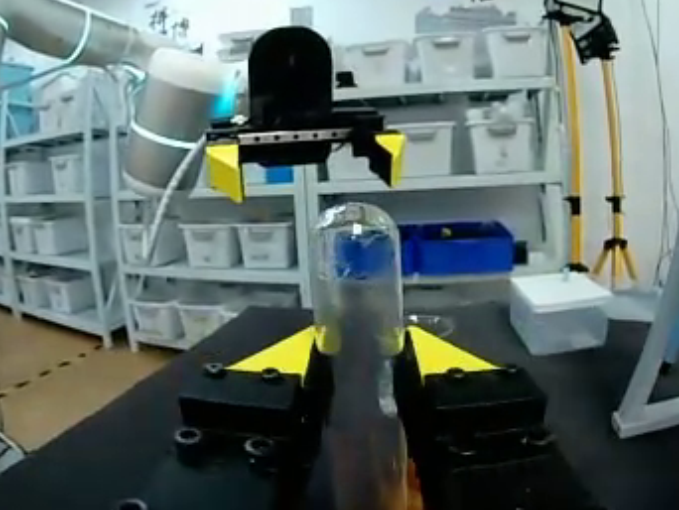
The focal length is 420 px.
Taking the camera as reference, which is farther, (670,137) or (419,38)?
(670,137)

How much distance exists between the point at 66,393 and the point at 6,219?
176.5 cm

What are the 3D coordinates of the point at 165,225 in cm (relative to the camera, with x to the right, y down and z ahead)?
(-97.5, -13.8, 221.1)

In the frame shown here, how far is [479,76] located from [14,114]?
11.111 feet

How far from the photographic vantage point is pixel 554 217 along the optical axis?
1.98 meters

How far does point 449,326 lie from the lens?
1.196 ft

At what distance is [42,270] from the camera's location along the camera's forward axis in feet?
8.88

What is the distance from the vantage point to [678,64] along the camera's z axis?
1756mm

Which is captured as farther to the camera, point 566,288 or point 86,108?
point 86,108

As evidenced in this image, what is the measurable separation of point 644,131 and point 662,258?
78.4 centimetres

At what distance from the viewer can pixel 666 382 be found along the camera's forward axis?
30.9cm

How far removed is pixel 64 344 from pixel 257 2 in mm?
2589

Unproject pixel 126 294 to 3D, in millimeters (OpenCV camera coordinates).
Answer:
(-1274, 281, 2286)

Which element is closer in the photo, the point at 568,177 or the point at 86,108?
the point at 568,177

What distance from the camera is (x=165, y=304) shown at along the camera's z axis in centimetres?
217.1

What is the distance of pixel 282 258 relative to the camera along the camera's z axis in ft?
6.76

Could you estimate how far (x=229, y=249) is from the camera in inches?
82.80

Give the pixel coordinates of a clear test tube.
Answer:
[358, 282]
